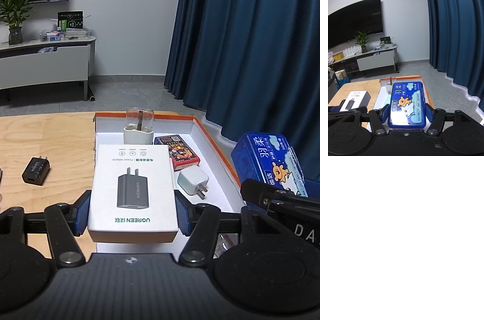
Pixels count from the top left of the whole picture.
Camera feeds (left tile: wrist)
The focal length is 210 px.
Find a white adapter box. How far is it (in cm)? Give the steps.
Position in the image: (133, 190)
Opposite edges: (91, 193), (174, 194)
Apparent size = √((174 − 91)² + (194 − 193)²) = 83 px
True size ≈ 5.5 cm
Distance from the camera = focal length × true size ÷ apparent size = 210 × 5.5 ÷ 83 = 13.9 cm
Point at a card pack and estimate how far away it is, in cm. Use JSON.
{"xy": [179, 153], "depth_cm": 38.2}
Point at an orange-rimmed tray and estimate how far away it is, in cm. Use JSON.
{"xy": [213, 146], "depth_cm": 38.7}
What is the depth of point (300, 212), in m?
0.078
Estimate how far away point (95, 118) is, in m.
0.423
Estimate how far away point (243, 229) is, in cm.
7.5
